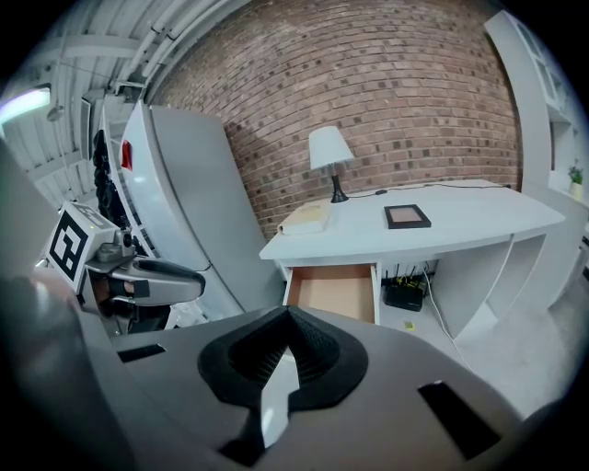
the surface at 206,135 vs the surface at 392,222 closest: surface at 392,222
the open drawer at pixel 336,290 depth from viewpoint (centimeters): 49.7
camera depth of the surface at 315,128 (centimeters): 67.4
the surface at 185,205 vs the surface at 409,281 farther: surface at 409,281
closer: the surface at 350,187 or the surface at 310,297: surface at 310,297
